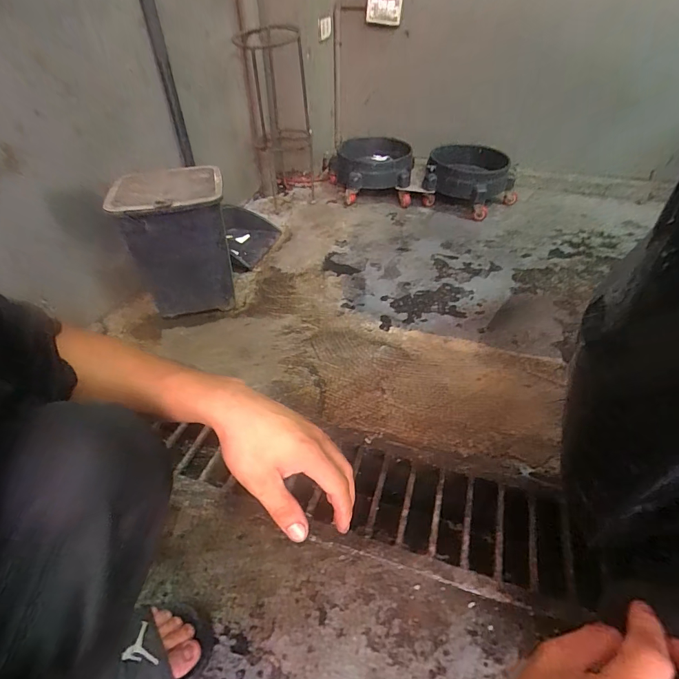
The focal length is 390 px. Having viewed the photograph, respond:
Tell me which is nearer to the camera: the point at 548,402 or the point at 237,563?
the point at 237,563

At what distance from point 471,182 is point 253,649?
1.43 m

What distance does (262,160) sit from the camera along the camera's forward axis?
1406 mm

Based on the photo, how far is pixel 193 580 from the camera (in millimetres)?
574

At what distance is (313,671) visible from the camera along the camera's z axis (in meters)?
0.50

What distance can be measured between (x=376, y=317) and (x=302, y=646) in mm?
697

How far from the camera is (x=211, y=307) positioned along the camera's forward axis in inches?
39.67

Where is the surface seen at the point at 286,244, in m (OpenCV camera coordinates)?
(-0.173, -0.307, 1.267)

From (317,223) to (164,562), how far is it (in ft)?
3.59

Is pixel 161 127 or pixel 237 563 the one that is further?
pixel 161 127

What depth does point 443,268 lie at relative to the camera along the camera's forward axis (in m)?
1.17

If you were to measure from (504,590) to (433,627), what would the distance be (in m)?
0.12

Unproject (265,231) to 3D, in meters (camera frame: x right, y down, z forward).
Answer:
(-0.250, -0.363, 1.320)

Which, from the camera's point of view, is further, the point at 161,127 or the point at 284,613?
the point at 161,127

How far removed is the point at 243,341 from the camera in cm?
94.4

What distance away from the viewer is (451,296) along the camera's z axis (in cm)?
108.5

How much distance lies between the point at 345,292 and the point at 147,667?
854mm

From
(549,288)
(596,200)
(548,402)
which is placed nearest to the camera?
(548,402)

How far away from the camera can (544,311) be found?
102.2 cm

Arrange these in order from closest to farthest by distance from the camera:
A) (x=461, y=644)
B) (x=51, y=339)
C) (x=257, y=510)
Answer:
(x=51, y=339), (x=461, y=644), (x=257, y=510)

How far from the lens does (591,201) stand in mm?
1548

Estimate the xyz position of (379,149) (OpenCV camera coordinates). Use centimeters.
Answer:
(16.5, -79.2, 163.4)

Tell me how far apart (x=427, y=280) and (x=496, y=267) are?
9.11 inches
